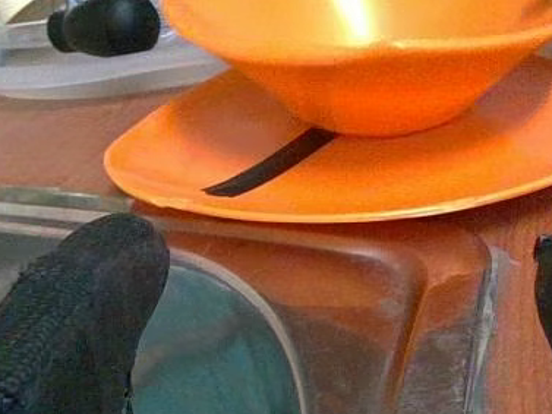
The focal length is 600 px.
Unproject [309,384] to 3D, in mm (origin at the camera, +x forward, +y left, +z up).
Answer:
(167, -10, -50)

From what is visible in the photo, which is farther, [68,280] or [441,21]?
[441,21]

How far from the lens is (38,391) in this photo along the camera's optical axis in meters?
0.061

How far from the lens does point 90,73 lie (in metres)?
0.401

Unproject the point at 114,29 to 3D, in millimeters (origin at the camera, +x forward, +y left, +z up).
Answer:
(386, 105, 116)

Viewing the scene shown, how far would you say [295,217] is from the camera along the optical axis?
20.4cm

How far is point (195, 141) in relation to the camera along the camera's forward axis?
29.3cm

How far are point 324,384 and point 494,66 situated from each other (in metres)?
0.139

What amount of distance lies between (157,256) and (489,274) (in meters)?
0.129

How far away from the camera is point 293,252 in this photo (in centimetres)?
21.8

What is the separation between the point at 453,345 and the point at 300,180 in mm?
109

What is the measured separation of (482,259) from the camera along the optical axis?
19.4 cm

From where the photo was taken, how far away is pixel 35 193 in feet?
0.974

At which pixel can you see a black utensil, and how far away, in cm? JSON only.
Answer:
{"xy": [270, 163], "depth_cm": 26.6}

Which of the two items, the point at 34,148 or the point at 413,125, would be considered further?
the point at 34,148

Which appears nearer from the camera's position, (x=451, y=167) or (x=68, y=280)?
(x=68, y=280)

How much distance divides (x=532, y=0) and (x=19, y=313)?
0.298 meters

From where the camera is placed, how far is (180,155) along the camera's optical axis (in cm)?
27.6
